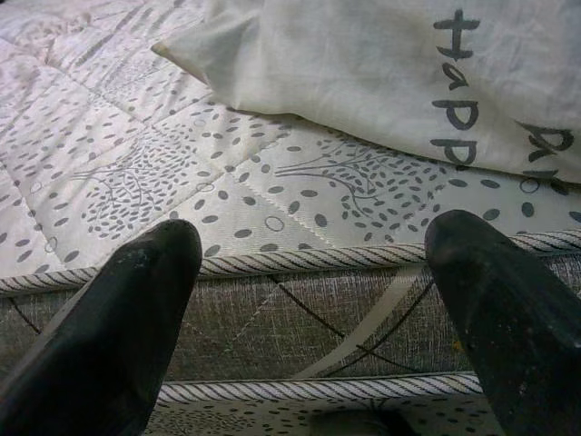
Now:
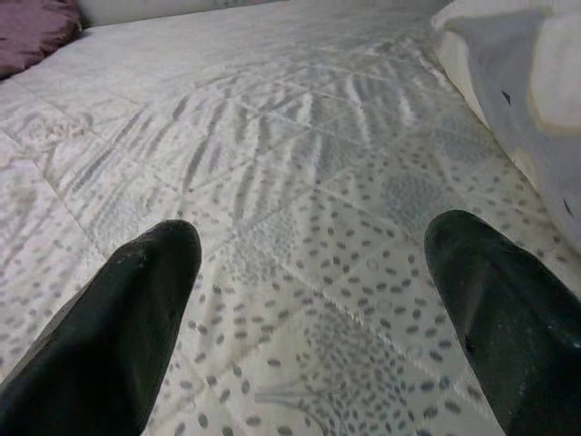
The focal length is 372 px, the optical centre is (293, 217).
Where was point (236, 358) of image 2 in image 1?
[254, 151]
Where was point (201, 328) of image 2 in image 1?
[216, 135]
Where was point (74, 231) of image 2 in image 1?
[80, 91]
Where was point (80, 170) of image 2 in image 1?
[81, 51]
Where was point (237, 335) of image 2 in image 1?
[254, 135]
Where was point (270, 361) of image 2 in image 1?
[289, 149]
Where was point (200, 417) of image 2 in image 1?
[219, 193]
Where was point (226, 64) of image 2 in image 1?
out of view
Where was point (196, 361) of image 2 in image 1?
[213, 157]
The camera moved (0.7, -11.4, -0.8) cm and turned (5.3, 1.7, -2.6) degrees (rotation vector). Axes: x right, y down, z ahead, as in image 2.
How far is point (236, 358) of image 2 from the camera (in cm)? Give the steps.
Same point in image 1: (254, 151)
Lens distortion: small
Without the rotation = (254, 151) rotated by (-5.3, -1.7, 2.6) degrees = (246, 184)
Shift in y = 184 - 358 = -174 px
Pixels from centre = 184 - 217 = -33 px
Depth = (focal length * move down - pixels from centre * move ahead) / shift = (372 * (-11.4) - (-33) * (-0.8)) / (-174) = (-4240.8 - 26.4) / (-174) = -4267.2 / (-174) = 24.5 cm
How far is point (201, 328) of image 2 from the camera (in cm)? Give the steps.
Same point in image 1: (216, 135)
Lens distortion: small
Without the rotation = (216, 135) rotated by (-5.3, -1.7, 2.6) degrees = (209, 166)
Shift in y = 166 - 328 = -162 px
Pixels from centre = 166 - 217 = -51 px
Depth = (focal length * move down - pixels from centre * move ahead) / shift = (372 * (-11.4) - (-51) * (-0.8)) / (-162) = (-4240.8 - 40.8) / (-162) = -4281.6 / (-162) = 26.4 cm
